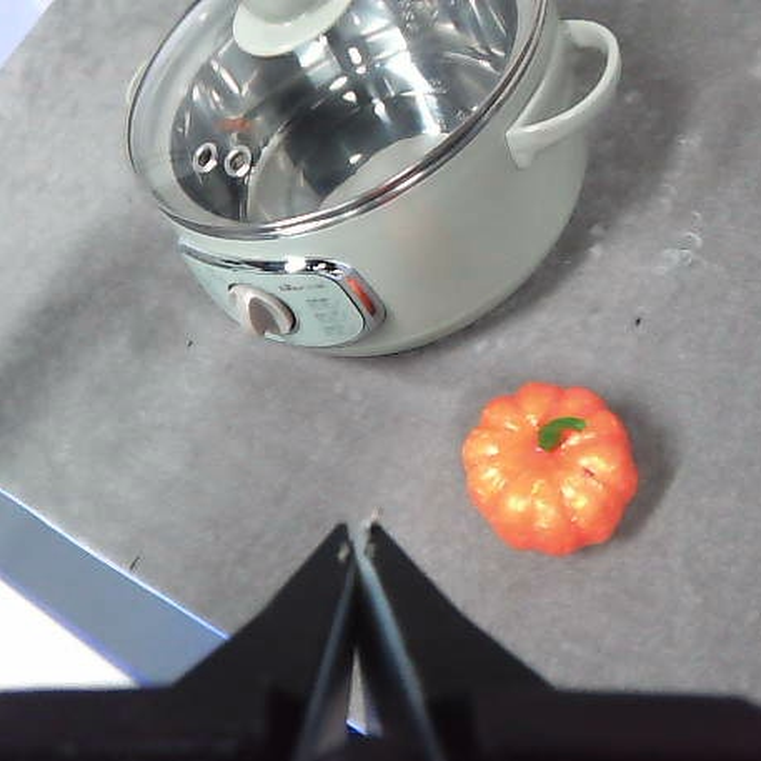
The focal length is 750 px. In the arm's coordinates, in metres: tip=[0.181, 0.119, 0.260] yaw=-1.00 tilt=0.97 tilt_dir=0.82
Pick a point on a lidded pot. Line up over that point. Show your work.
Lidded pot: pixel (380, 250)
Going straight down, the gripper lands at: (546, 740)
Offset right in the image ≈ -0.037 m
Offset up in the image ≈ 0.201 m
Image right, in the arm's axes = (cos(yaw), sin(yaw)) = (cos(-1.00), sin(-1.00)) = (0.540, -0.841)
Image up, in the arm's axes = (-sin(yaw), cos(yaw)) = (0.841, 0.540)
Move = offset right × image right + offset up × image up = -0.037 × (0.540, -0.841) + 0.201 × (0.841, 0.540) = (0.149, 0.140) m
Goal = tip + move = (0.181, 0.119) + (0.149, 0.140) = (0.330, 0.259) m
Length of the move = √(0.149² + 0.140²) = 0.204 m
Already lined up (within 0.02 m)? 0.204 ≥ 0.02, so no
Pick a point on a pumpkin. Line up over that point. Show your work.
Pumpkin: pixel (550, 468)
Going straight down, the gripper lands at: (546, 740)
Offset right in the image ≈ 0.023 m
Offset up in the image ≈ 0.104 m
Image right, in the arm's axes = (cos(yaw), sin(yaw)) = (cos(-1.00), sin(-1.00)) = (0.540, -0.841)
Image up, in the arm's axes = (-sin(yaw), cos(yaw)) = (0.841, 0.540)
Move = offset right × image right + offset up × image up = 0.023 × (0.540, -0.841) + 0.104 × (0.841, 0.540) = (0.100, 0.037) m
Goal = tip + move = (0.181, 0.119) + (0.100, 0.037) = (0.281, 0.156) m
Length of the move = √(0.100² + 0.037²) = 0.107 m
Already lined up (within 0.02 m)? 0.107 ≥ 0.02, so no
